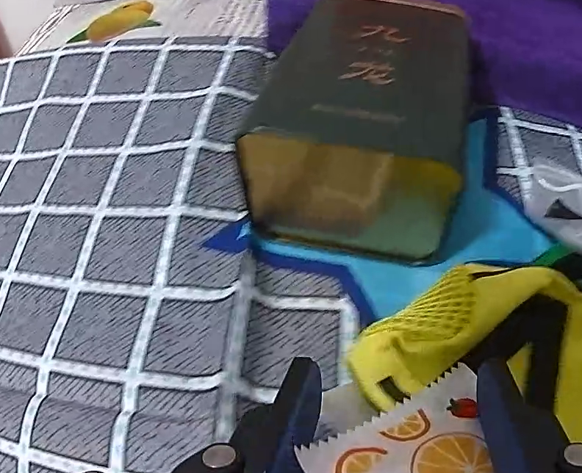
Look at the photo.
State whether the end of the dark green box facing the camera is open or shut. Open
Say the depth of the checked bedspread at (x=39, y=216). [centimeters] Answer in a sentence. The checked bedspread at (x=39, y=216) sits about 21.0 centimeters away.
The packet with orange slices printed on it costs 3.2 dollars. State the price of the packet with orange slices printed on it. The packet costs 3.2 dollars.
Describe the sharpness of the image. Slightly blurry and soft
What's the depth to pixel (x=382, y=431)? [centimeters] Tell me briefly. About 10.3 centimeters from the camera.
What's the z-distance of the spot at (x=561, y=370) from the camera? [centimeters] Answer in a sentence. It's roughly 10.9 centimeters from the lens.
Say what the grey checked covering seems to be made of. Woven fabric
